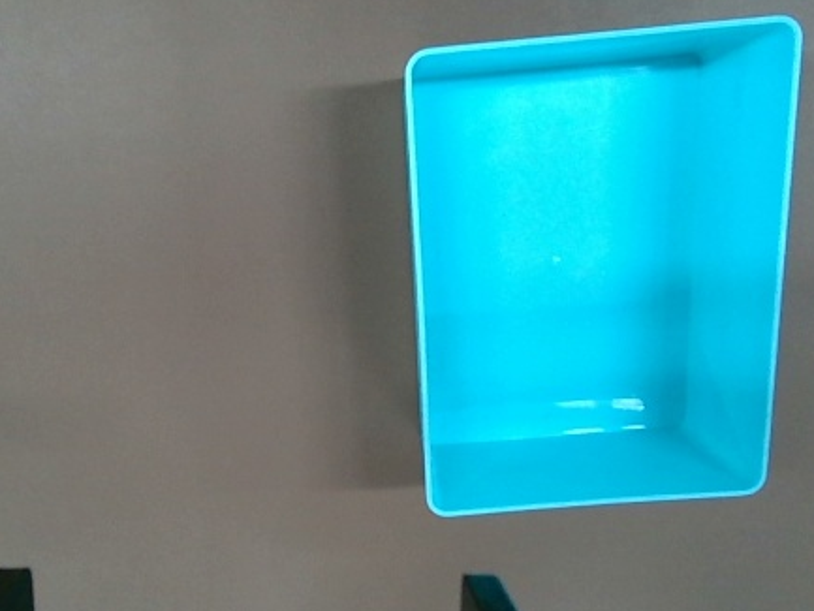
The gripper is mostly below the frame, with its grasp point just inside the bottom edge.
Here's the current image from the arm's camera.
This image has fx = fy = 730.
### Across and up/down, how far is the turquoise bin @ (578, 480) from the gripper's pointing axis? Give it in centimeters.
22.2 centimeters right, 10.1 centimeters down

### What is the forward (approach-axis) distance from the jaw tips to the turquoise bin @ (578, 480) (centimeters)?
37.1 centimeters

